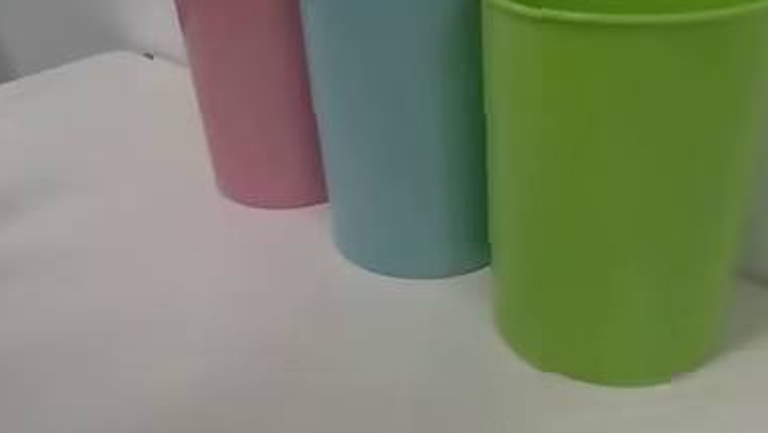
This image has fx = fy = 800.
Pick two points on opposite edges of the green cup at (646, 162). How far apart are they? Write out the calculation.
Physical size ≈ 14.1 cm
Opposite edges: (488, 162), (754, 162)
Size in pixels = 754 − 488 = 266 px
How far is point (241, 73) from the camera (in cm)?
62.4
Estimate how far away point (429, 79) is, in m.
0.496
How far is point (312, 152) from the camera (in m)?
0.660
